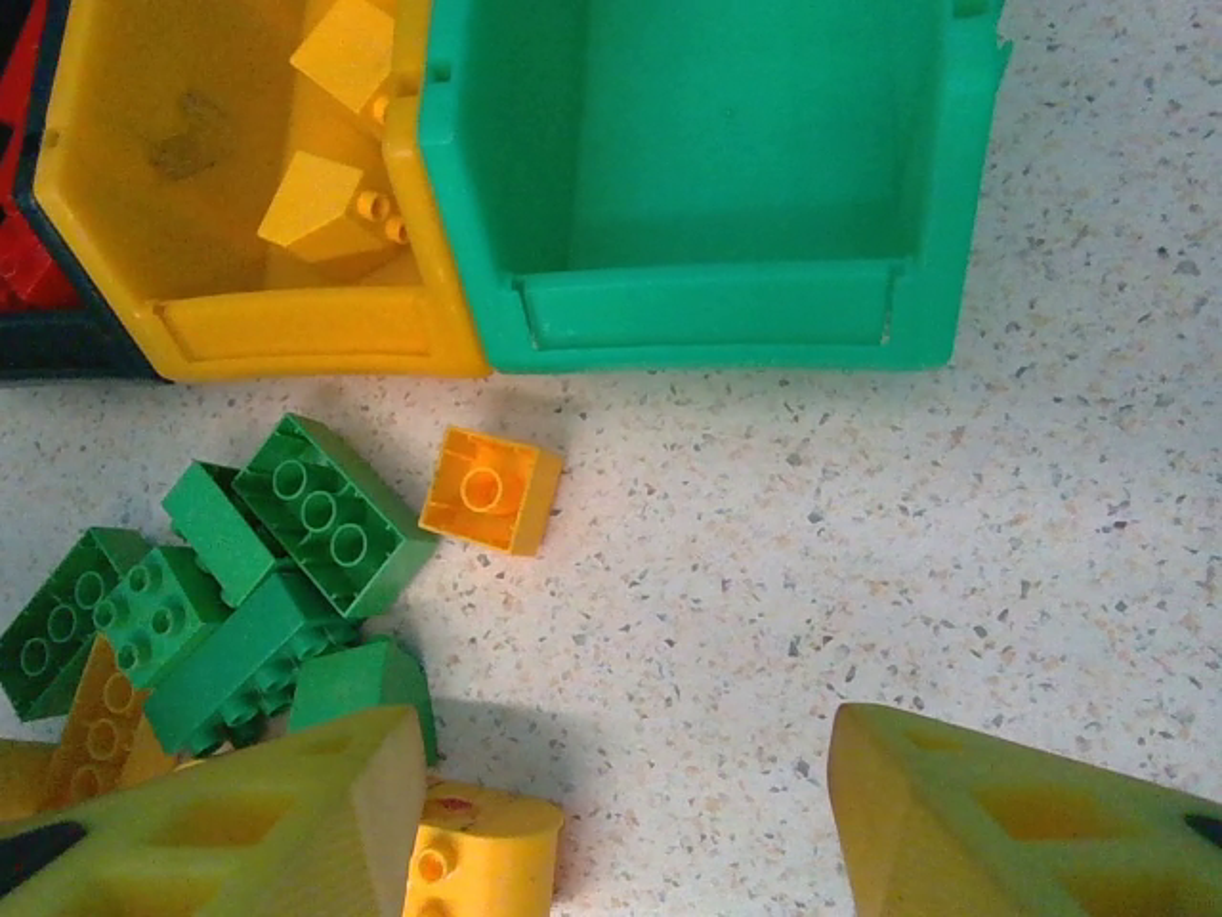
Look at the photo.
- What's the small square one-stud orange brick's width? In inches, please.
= 1.4
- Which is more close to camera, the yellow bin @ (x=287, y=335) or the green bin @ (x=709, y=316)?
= green bin
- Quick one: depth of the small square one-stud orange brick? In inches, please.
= 8.6
